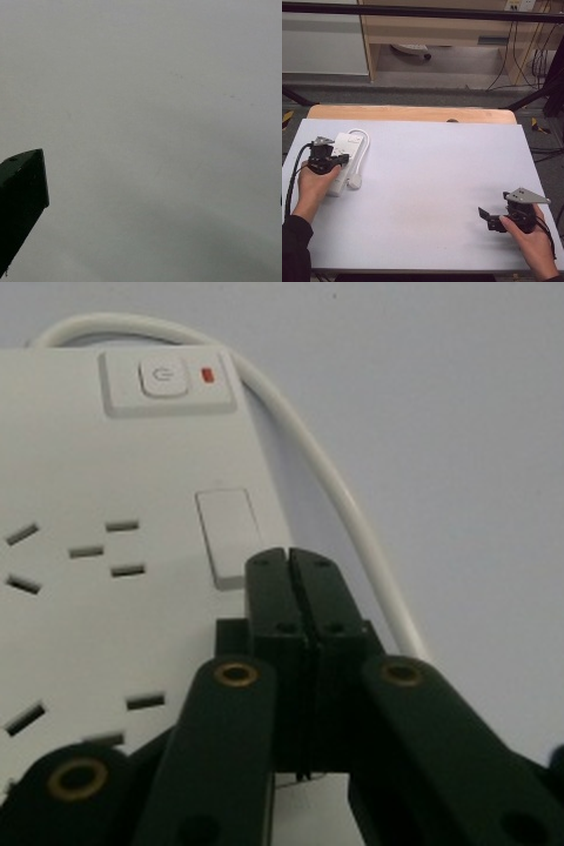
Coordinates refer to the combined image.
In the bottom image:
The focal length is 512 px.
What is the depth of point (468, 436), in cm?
20.1
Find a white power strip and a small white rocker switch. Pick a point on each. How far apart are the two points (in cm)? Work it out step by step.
White power strip: at (90, 574), depth ≈ 11.7 cm
Small white rocker switch: at (229, 532), depth ≈ 12.7 cm
Offset in the image plane ≈ 3.3 cm
Depth offset = 12.7 − 11.7 = 1.0 cm
Distance = √(offset in the image plane² + depth offset²) = √(3.3² + 1.0²) = 3.4 cm
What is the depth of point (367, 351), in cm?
22.0
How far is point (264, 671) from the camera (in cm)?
7.2
